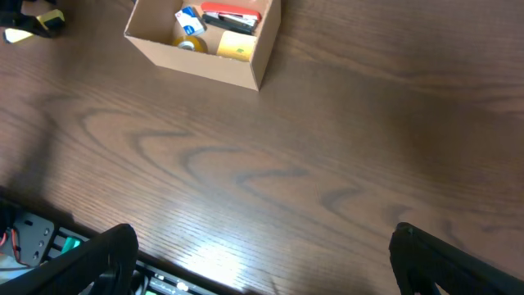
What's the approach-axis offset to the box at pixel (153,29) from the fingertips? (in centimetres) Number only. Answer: 39.0
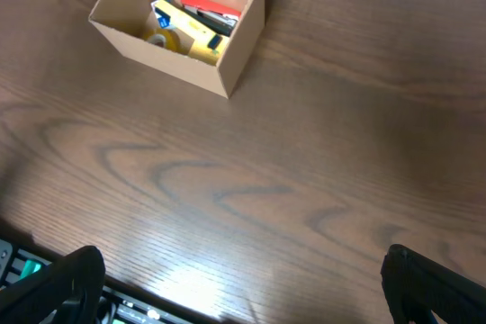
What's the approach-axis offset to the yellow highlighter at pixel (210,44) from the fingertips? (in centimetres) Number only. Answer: 39.1
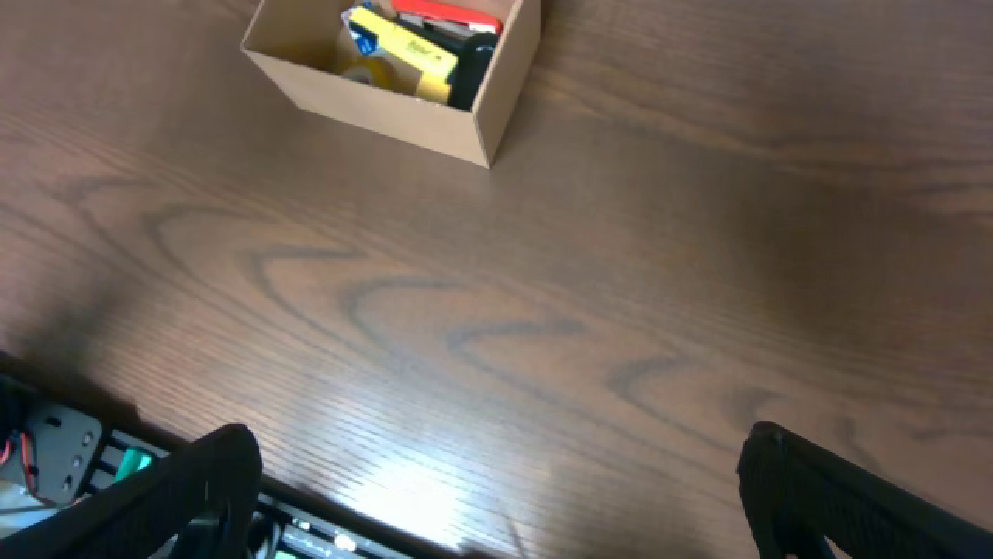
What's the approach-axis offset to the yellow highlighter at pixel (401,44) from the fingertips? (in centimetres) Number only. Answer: 40.7
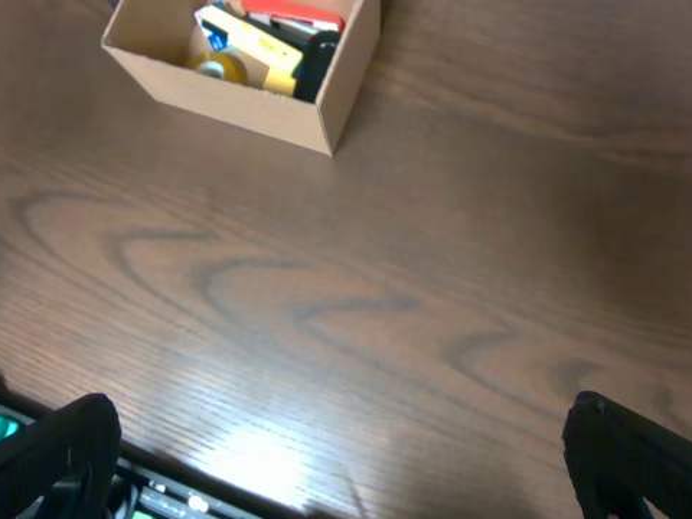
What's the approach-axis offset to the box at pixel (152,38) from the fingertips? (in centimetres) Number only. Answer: 39.9
